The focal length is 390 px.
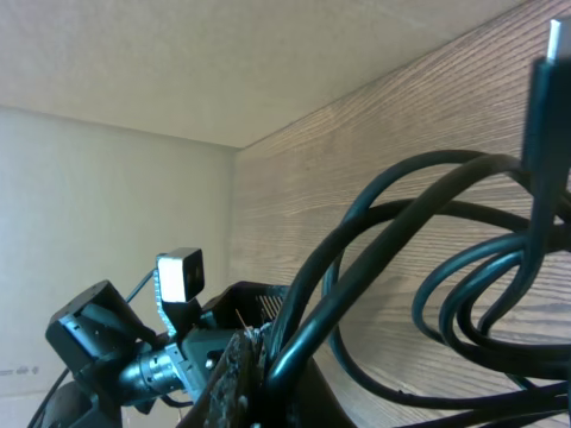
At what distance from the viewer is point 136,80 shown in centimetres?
57.4

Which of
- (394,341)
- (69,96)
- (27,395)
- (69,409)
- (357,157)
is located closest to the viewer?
(69,409)

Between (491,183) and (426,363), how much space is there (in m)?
0.199

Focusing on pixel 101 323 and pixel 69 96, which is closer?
pixel 101 323

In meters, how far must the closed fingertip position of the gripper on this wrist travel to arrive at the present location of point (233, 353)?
0.021

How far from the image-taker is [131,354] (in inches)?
13.93

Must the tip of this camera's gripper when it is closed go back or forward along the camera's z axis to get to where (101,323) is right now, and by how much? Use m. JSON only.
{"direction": "forward", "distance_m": 0.245}

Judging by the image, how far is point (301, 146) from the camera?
70.1cm

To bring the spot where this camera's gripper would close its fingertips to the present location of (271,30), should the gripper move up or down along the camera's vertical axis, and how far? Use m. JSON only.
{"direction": "up", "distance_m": 0.232}

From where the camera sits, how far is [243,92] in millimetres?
597

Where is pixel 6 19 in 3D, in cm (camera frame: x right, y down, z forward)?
(-31.2, -21.8, 42.2)

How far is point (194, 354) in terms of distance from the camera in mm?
290

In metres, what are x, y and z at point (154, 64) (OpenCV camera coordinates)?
(-0.176, -0.201, 0.513)

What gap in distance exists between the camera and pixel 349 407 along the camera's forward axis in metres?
0.527

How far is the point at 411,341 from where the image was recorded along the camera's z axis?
433mm

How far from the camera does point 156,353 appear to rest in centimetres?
34.7

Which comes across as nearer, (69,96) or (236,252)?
(69,96)

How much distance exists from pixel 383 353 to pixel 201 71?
1.445 feet

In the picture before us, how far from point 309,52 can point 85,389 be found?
422 millimetres

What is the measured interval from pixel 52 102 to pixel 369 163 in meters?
0.597

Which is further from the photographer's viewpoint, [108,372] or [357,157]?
[357,157]

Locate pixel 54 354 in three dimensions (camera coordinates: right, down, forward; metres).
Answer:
(-0.524, 0.319, 0.862)

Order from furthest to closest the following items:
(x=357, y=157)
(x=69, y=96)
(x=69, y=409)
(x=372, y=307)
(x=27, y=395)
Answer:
(x=27, y=395) > (x=69, y=96) > (x=357, y=157) > (x=372, y=307) > (x=69, y=409)

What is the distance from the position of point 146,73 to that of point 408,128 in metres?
0.369

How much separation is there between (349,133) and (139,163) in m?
0.596

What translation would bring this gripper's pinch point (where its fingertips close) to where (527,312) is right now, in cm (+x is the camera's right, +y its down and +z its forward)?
(20.2, 4.7, 22.5)

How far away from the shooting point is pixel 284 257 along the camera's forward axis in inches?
28.93
